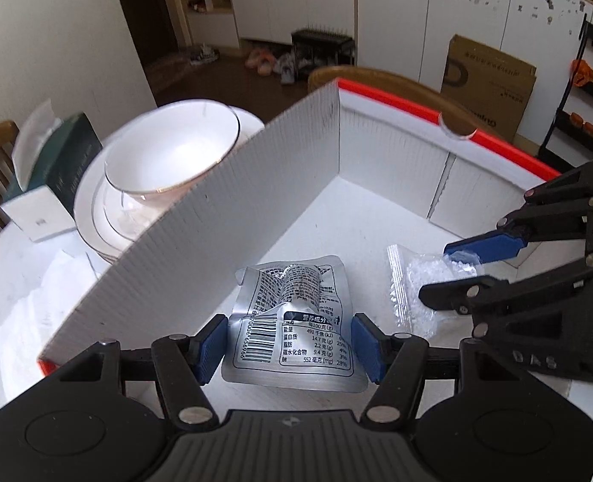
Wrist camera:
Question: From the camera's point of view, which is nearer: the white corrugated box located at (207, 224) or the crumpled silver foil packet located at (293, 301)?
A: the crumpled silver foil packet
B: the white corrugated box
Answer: A

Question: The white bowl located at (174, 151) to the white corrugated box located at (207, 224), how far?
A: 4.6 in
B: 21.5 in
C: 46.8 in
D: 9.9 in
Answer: A

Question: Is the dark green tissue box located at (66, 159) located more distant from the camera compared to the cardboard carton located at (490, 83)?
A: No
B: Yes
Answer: A

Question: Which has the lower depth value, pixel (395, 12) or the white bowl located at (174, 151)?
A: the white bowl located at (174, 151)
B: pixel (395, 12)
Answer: A

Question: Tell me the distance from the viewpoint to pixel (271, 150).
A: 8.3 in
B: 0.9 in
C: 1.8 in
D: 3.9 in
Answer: A

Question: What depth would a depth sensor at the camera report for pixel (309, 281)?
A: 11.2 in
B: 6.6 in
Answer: B

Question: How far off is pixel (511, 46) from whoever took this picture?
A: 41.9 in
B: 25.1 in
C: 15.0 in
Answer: A

